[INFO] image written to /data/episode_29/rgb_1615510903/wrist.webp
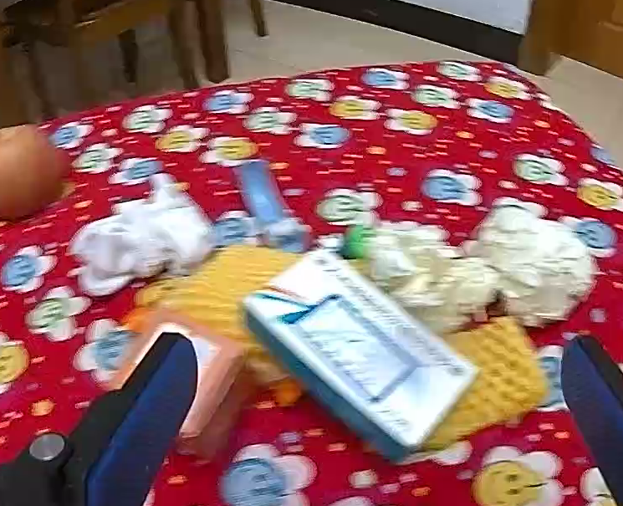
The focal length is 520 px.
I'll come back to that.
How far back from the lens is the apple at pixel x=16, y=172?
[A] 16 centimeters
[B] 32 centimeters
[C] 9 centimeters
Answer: [B]
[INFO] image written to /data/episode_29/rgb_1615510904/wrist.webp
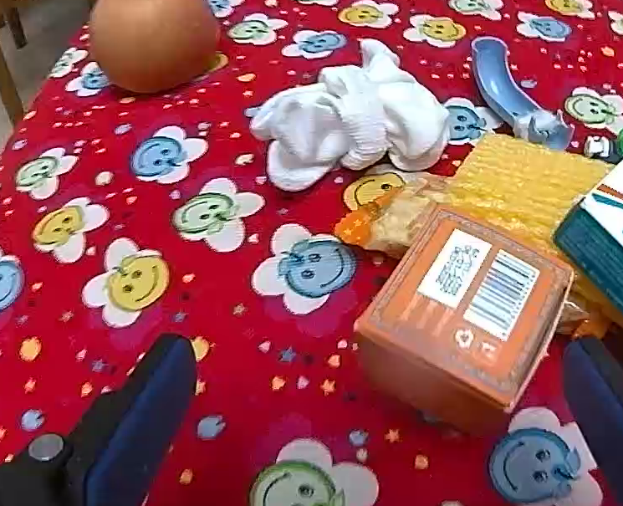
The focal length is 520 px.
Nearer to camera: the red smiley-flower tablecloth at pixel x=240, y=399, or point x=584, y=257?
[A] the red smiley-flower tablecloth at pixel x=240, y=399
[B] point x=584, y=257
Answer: [B]
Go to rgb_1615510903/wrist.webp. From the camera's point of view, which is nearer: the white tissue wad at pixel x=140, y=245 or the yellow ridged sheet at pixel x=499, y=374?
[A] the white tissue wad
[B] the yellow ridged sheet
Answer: [B]
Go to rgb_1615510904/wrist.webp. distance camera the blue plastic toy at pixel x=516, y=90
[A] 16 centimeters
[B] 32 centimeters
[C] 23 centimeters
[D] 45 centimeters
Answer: [C]
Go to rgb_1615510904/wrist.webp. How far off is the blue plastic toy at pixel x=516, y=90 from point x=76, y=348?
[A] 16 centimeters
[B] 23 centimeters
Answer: [B]
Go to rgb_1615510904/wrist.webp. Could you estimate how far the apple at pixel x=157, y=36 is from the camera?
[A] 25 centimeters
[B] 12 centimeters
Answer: [A]
